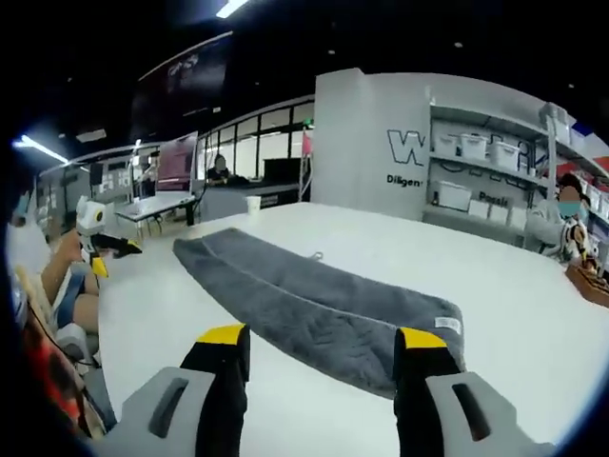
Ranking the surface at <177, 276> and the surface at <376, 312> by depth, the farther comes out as the surface at <177, 276>.
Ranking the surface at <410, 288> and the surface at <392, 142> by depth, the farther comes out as the surface at <392, 142>.
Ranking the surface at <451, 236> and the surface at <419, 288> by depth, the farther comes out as the surface at <451, 236>.
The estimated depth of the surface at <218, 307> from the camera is 29.9 centimeters.
